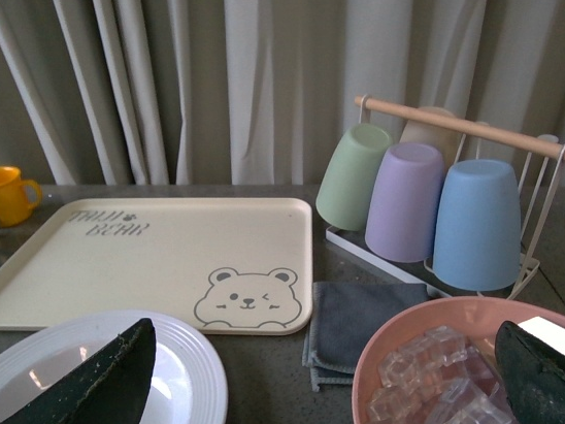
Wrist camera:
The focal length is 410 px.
For alignment with the pink bowl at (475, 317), what lateral step should the arm take?
=> Right: 129 millimeters
How far should the end effector advance along its axis to be level with the pink bowl?
=> About 161 millimeters
